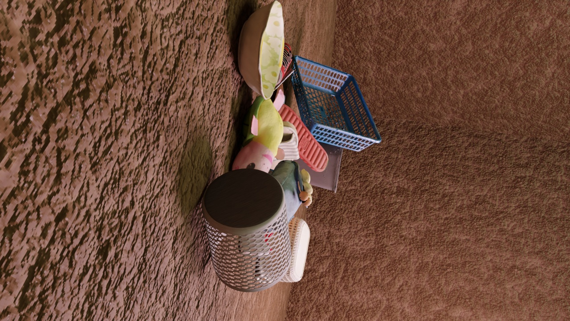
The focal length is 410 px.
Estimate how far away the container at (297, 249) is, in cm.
143.3
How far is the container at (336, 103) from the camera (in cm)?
136.4
